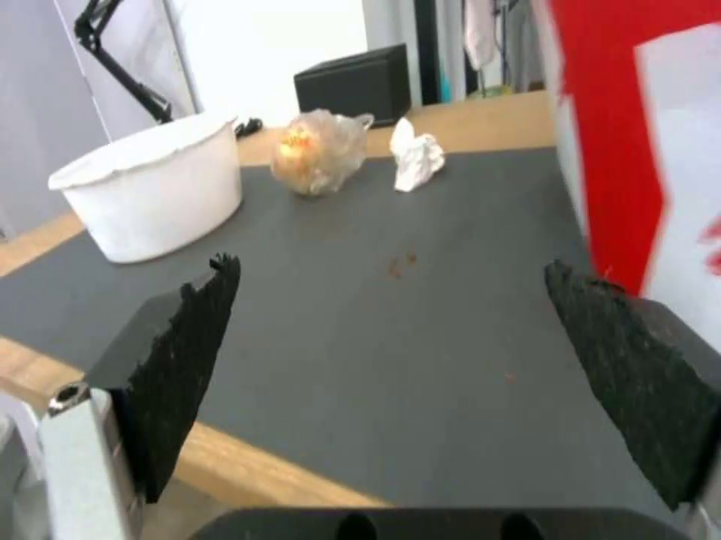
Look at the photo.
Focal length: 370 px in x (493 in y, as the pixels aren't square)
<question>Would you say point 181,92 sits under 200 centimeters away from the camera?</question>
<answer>Yep.</answer>
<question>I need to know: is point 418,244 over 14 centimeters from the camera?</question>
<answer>Yep.</answer>
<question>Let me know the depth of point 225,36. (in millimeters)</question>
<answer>925 millimeters.</answer>
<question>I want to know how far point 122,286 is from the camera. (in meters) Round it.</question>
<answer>0.41 meters.</answer>
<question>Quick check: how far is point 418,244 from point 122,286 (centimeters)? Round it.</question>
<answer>33 centimeters.</answer>
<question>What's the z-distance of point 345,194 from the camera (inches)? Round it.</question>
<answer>18 inches.</answer>
